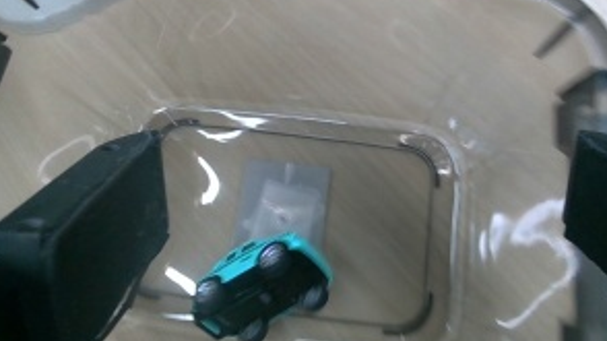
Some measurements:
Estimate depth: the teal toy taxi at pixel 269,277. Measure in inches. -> About 9in.
